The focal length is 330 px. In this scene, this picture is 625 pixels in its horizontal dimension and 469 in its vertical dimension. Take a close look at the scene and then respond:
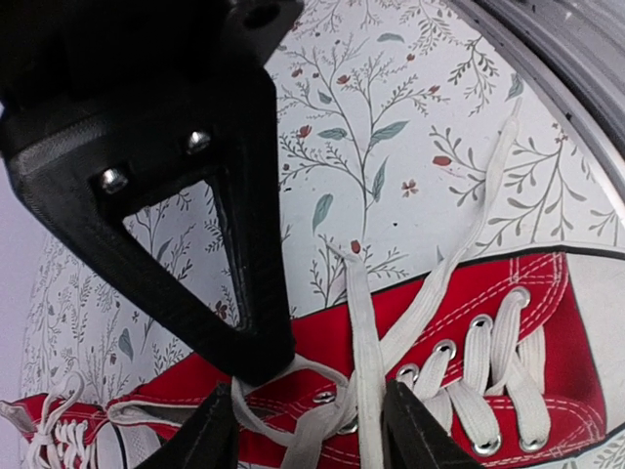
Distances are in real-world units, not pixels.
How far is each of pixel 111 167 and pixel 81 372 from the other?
32.8cm

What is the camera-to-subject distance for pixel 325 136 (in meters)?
0.23

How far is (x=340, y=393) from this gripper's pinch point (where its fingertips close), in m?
0.01

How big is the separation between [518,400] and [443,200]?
113mm

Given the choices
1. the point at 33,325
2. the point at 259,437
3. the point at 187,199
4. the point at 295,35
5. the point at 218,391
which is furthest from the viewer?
the point at 33,325

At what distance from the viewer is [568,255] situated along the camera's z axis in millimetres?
96

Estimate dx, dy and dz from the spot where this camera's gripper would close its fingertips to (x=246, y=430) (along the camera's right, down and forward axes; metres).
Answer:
(-0.023, 0.021, 0.011)

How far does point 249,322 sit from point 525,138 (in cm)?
17.3

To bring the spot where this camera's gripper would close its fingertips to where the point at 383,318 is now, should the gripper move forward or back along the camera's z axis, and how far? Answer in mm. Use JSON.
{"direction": "forward", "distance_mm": 33}

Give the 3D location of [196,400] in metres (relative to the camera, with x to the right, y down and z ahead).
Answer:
(-0.052, 0.078, 0.133)

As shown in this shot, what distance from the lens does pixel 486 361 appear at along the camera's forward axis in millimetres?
92

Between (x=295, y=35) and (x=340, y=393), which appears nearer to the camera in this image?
(x=340, y=393)

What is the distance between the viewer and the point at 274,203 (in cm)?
8.2

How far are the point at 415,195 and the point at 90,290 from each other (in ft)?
1.12

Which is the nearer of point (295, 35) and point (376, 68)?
point (376, 68)

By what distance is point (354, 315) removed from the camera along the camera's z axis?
0.429 ft

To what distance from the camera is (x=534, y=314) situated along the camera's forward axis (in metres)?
0.09

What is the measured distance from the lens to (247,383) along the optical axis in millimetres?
84

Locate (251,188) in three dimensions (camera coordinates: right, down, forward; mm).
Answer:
(-14, -10, 79)

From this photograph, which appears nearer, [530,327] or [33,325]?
[530,327]

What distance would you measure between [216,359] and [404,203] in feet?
0.44

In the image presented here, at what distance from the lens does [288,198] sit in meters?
0.22

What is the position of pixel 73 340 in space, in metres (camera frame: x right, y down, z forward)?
(-0.266, 0.125, 0.297)

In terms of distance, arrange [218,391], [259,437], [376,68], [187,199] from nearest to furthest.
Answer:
[218,391] < [259,437] < [376,68] < [187,199]

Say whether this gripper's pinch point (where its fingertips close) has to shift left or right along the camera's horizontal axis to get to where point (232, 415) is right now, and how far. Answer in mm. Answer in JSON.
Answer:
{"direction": "left", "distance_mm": 22}

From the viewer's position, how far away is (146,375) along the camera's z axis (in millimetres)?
220

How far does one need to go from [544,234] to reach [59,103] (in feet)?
0.61
